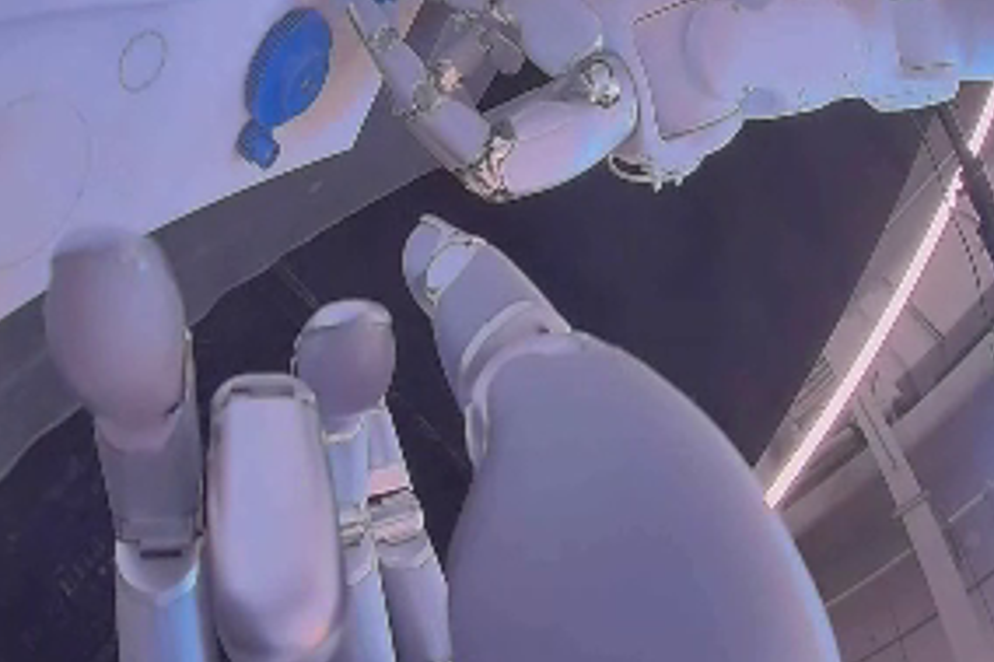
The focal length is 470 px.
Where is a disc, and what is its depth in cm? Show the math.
Location: (288, 78)
Opposite edges: (260, 127), (317, 15)
Span in pixels = sqrt((317 - 260)**2 + (127 - 15)**2) = 126 px
True span ~ 6.2 cm
Depth = focal length * true span / span in pixels = 470 * 6.2 / 126 = 23.1 cm
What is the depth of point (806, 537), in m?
2.369
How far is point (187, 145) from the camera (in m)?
0.213
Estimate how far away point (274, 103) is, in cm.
23.7
